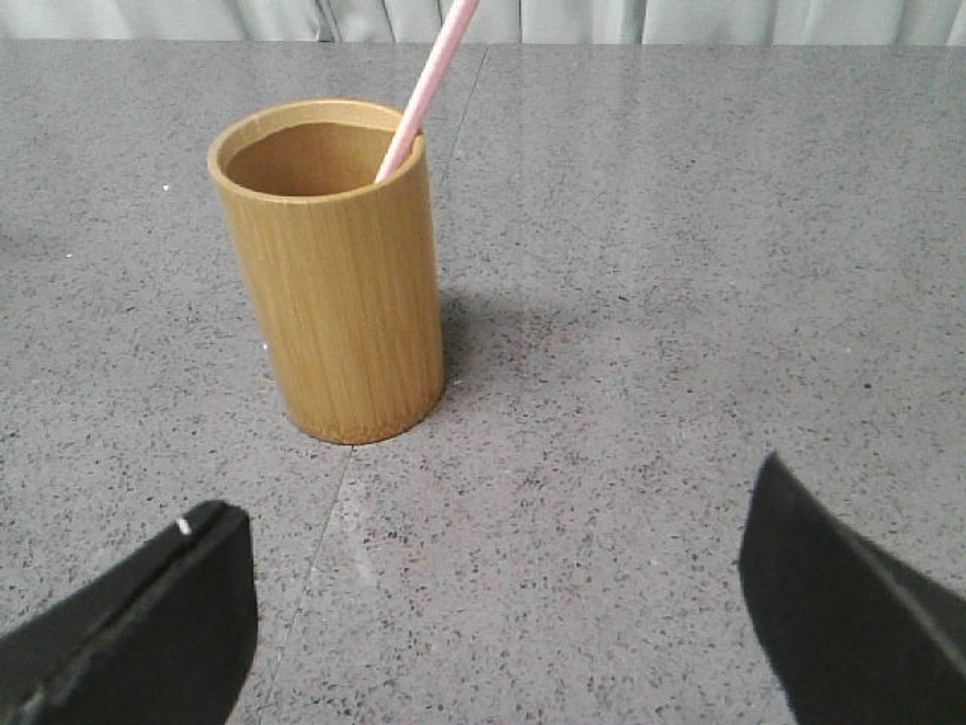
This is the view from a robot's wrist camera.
the thin pink chopstick distance from viewpoint (cm) ... 29
the bamboo cylinder position wrt fingertips (cm) ... 6 to the left / 1 up / 17 forward
wrist frame vert delta from the gripper axis to the thin pink chopstick (cm) ... 5 up
lateral correction for the thin pink chopstick ... left
